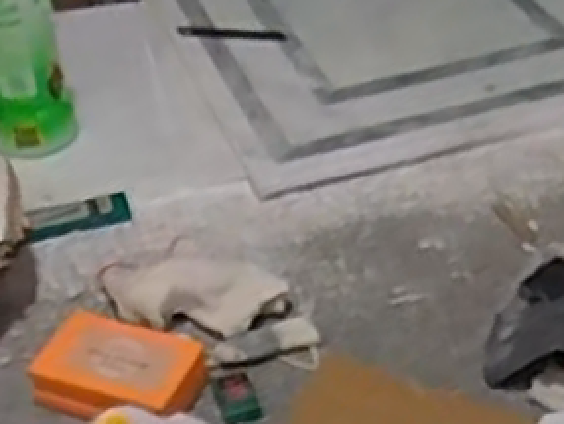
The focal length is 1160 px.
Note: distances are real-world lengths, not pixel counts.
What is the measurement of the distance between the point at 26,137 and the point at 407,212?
12.00 inches

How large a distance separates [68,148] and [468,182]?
0.322 meters

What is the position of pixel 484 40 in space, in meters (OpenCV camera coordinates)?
(0.180, -0.152, 1.039)

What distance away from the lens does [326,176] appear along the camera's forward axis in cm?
89.9

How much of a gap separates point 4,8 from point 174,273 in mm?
240

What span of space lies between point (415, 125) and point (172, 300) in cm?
29.5

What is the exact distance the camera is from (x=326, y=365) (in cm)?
73.5

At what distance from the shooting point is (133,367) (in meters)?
0.704

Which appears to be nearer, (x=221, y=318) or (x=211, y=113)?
(x=221, y=318)

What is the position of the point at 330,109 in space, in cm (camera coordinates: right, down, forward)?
(4.0, -8.4, 96.3)

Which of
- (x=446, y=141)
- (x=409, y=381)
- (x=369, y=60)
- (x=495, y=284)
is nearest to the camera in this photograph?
(x=409, y=381)

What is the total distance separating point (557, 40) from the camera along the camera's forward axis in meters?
1.030

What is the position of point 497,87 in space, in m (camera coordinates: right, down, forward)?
(0.182, -0.104, 0.982)

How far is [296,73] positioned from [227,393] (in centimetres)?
37.2

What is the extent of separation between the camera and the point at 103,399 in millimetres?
688

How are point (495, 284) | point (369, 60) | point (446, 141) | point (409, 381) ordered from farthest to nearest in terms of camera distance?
point (369, 60) > point (446, 141) > point (495, 284) > point (409, 381)

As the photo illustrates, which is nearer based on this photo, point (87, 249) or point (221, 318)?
point (221, 318)

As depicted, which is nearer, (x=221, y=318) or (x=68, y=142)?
(x=221, y=318)

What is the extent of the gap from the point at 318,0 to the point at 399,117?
0.214 m

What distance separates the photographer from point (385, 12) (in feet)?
3.607

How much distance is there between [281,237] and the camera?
0.849m

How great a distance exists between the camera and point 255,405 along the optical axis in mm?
702

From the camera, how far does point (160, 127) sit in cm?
95.5
